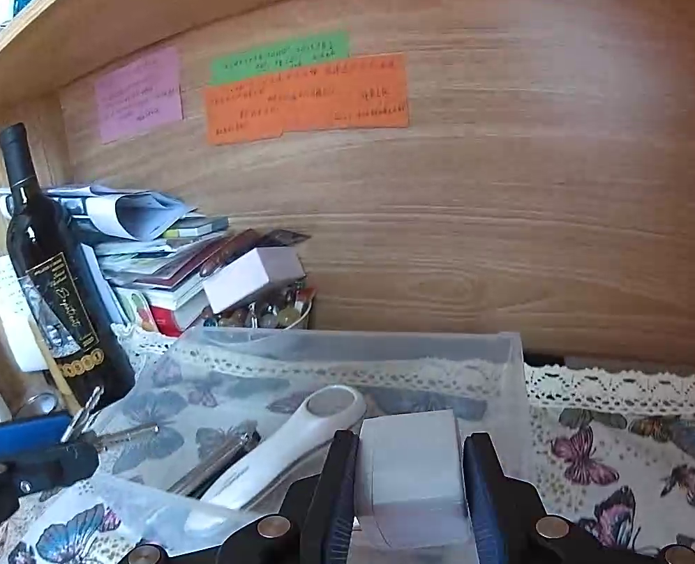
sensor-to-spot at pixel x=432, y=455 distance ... 101 millimeters
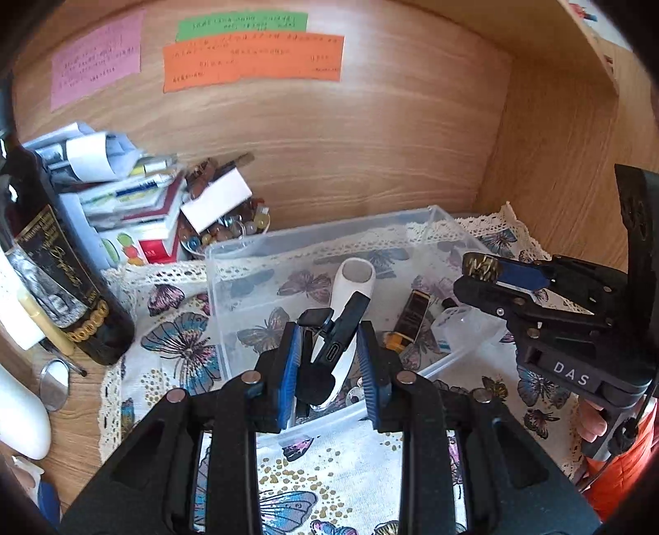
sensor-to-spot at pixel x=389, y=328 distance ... 234 millimeters
